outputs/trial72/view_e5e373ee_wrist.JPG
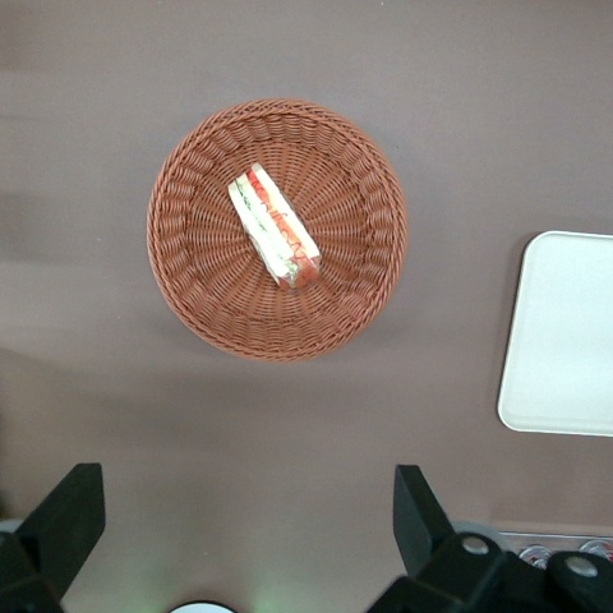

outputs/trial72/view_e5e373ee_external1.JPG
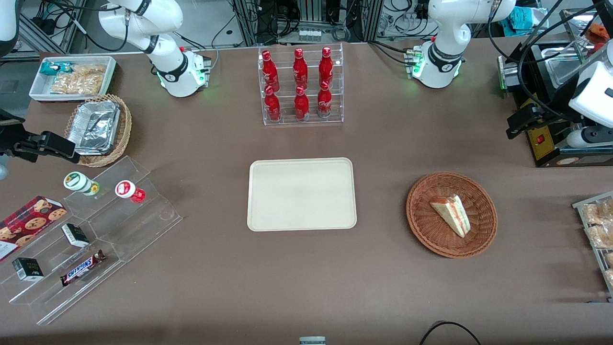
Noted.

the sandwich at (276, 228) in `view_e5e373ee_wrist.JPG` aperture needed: 5.5 centimeters.
